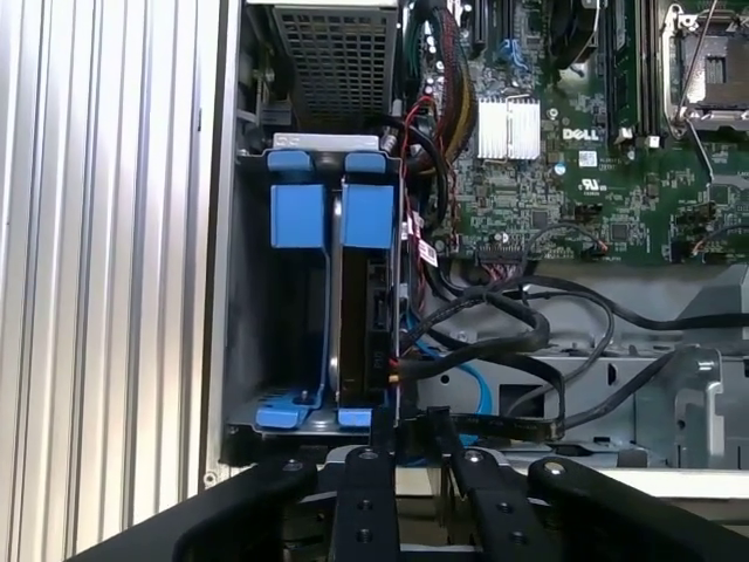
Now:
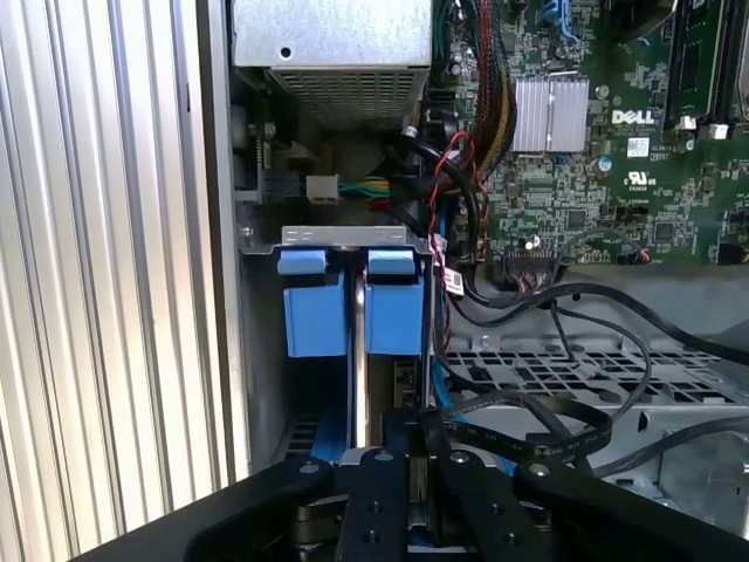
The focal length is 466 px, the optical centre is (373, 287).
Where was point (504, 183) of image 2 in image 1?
[474, 185]
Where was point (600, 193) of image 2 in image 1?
[559, 196]
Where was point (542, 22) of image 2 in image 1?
[498, 60]
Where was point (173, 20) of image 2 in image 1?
[195, 57]
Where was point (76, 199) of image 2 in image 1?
[89, 197]
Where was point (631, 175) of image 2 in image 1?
[584, 181]
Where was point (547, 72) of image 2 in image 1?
[505, 96]
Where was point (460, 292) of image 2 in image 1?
[434, 264]
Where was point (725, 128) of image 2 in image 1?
[657, 138]
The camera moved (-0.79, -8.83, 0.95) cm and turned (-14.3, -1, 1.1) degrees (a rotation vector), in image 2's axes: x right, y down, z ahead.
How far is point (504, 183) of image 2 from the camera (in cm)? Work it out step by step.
Match in image 1: (474, 185)
Lens distortion: small
Without the rotation = (474, 185) rotated by (14.3, 1, -1.1) degrees = (489, 50)
Disparity in y = 50 − 183 = -133 px
Pixels from centre = 50 − 287 = -237 px
Depth = (focal length × move down − pixels from centre × move ahead) ÷ disparity = (466 × (-8.83) − (-237) × 0.95) ÷ (-133) = (-4114.78 − (-225.15)) ÷ (-133) = -3889.63 ÷ (-133) = 29.2 cm
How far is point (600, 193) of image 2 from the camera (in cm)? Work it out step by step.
Match in image 1: (559, 196)
Lens distortion: small
Without the rotation = (559, 196) rotated by (14.3, 1, -1.1) degrees = (582, 61)
Disparity in y = 61 − 193 = -132 px
Pixels from centre = 61 − 287 = -226 px
Depth = (focal length × move down − pixels from centre × move ahead) ÷ disparity = (466 × (-8.83) − (-226) × 0.95) ÷ (-132) = (-4114.78 − (-214.7)) ÷ (-132) = -3900.08 ÷ (-132) = 29.5 cm
